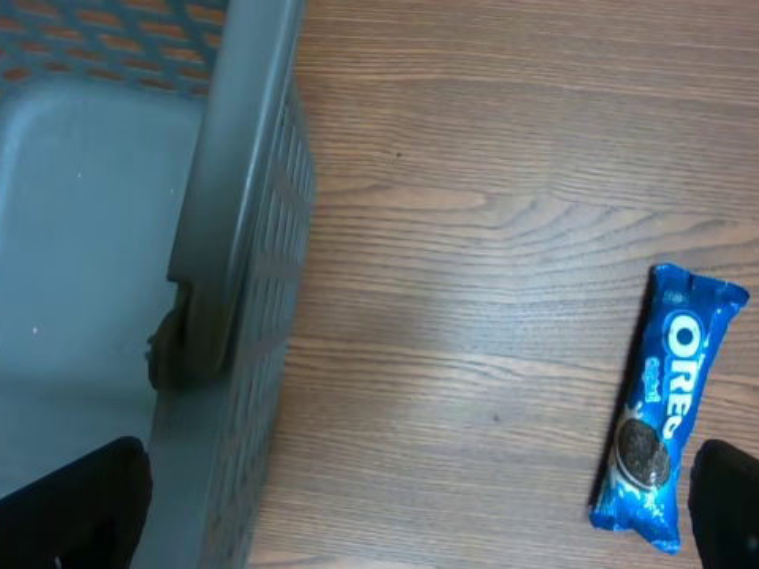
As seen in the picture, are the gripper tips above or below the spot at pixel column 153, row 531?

The gripper tips appear above the spot at pixel column 153, row 531 in the picture.

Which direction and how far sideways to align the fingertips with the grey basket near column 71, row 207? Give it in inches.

From here, 10 in left.

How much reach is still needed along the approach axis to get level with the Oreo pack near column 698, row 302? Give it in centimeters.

Around 25 cm forward.

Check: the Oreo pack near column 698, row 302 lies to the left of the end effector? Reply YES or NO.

NO.

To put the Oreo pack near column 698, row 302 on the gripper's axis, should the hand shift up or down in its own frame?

It's down in the gripper's frame.

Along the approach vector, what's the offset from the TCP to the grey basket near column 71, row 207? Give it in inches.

About 12 in.

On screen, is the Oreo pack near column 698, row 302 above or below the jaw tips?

In the photo, the Oreo pack near column 698, row 302 is above the jaw tips.

